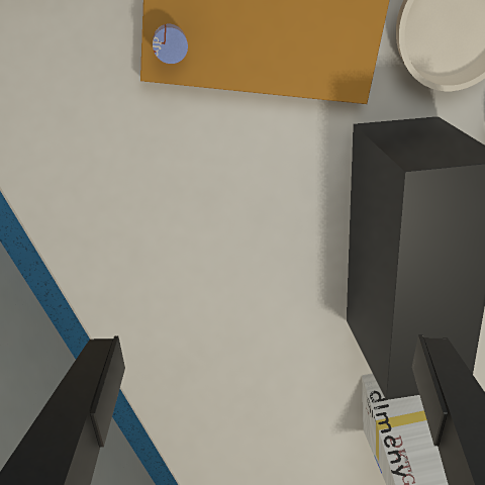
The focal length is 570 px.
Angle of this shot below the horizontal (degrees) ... 61°
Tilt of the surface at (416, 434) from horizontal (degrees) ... 63°
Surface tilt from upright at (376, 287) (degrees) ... 0°
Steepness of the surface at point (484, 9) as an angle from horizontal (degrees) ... 0°
